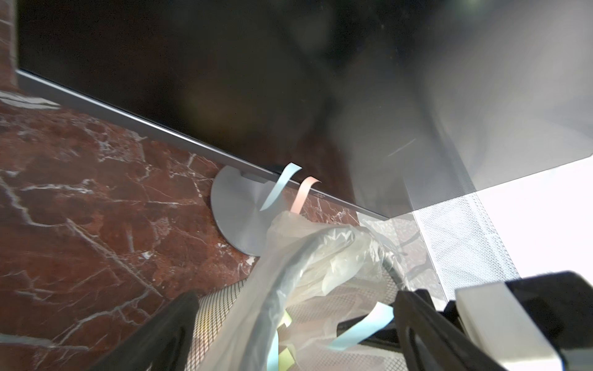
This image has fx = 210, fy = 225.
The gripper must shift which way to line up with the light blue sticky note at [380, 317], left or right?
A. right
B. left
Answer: A.
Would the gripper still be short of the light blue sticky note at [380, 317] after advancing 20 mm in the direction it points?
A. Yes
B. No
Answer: A.
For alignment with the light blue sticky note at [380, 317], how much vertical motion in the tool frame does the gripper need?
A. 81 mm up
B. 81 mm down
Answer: B.
